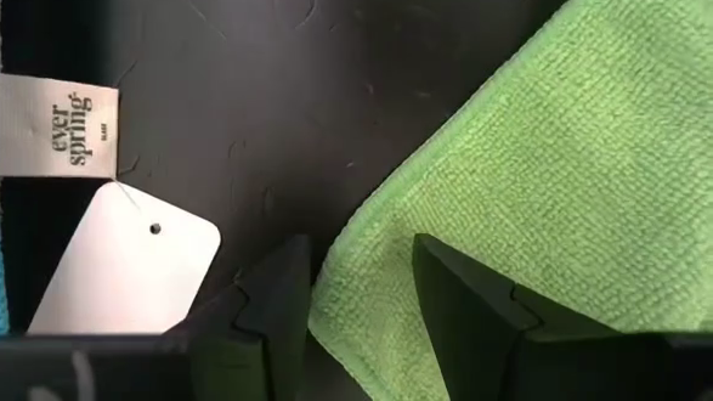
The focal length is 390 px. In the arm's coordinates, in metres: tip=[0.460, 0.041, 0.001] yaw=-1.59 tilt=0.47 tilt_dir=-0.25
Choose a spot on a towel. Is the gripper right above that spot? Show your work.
Towel: at (558, 182)
Spot straight below the gripper: (363, 254)
Offset right in the image ≈ 0.057 m
Offset up in the image ≈ 0.020 m
Image right, in the arm's axes = (cos(yaw), sin(yaw)) = (cos(-1.59), sin(-1.59)) = (-0.019, -1.000)
Image up, in the arm's axes = (-sin(yaw), cos(yaw)) = (1.000, -0.019)
Move = offset right × image right + offset up × image up = 0.057 × (-0.019, -1.000) + 0.020 × (1.000, -0.019) = (0.019, -0.057) m
Goal = tip + move = (0.460, 0.041) + (0.019, -0.057) = (0.479, -0.016) m
Length of the move = √(0.019² + (-0.057)²) = 0.060 m
Lined up (within 0.02 m)? 0.060 ≥ 0.02, so no
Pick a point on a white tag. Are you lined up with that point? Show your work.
White tag: at (52, 114)
Spot straight below the gripper: (363, 254)
Offset right in the image ≈ -0.081 m
Offset up in the image ≈ 0.035 m
Image right, in the arm's axes = (cos(yaw), sin(yaw)) = (cos(-1.59), sin(-1.59)) = (-0.019, -1.000)
Image up, in the arm's axes = (-sin(yaw), cos(yaw)) = (1.000, -0.019)
Move = offset right × image right + offset up × image up = -0.081 × (-0.019, -1.000) + 0.035 × (1.000, -0.019) = (0.037, 0.080) m
Goal = tip + move = (0.460, 0.041) + (0.037, 0.080) = (0.497, 0.121) m
Length of the move = √(0.037² + 0.080²) = 0.088 m
Lined up (within 0.02 m)? 0.088 ≥ 0.02, so no
